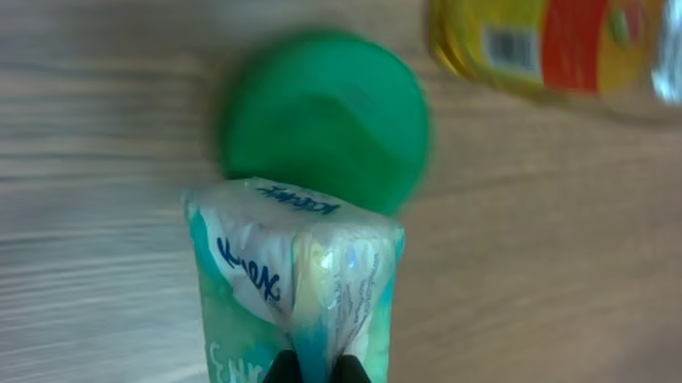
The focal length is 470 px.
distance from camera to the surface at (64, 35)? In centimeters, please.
about 17.4 centimeters
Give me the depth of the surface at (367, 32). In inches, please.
about 8.5 inches
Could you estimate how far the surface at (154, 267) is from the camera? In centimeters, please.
about 22.1 centimeters
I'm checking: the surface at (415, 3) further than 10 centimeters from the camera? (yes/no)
yes
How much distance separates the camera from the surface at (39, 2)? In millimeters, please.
about 167 millimeters
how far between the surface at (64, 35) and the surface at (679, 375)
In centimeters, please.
about 56.3 centimeters
